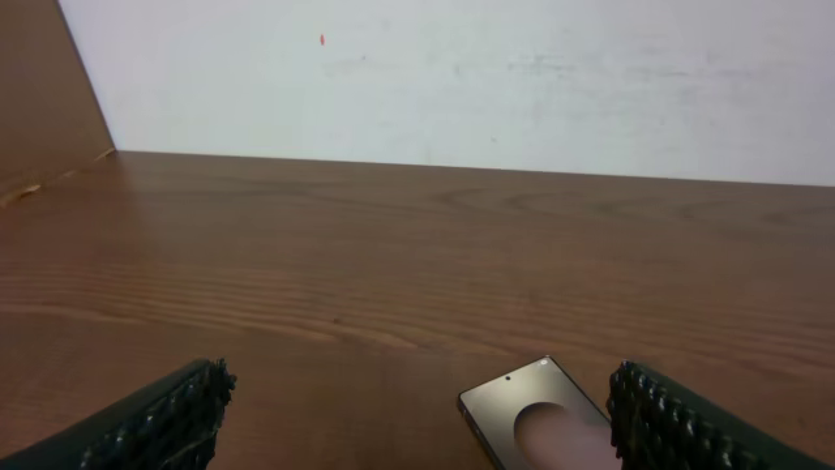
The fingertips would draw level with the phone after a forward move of eleven centimetres.
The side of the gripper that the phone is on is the right.
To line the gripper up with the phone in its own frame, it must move fourteen centimetres down.
